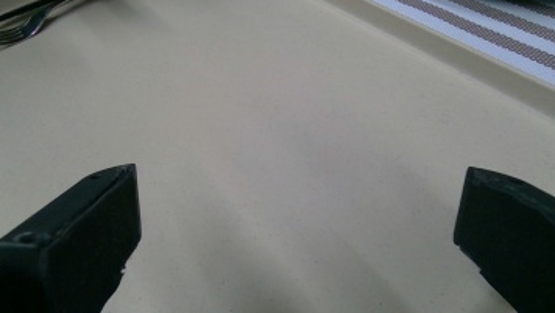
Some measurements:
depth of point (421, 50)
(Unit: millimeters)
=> About 197 mm.
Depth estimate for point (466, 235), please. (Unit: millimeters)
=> Maybe 83 mm.
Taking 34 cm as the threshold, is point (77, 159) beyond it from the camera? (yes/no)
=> no
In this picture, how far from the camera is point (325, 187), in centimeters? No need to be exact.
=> I'd say 15 cm.
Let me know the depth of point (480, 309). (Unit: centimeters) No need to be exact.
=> 12 cm.
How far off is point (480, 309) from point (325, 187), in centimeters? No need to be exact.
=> Estimated: 7 cm.
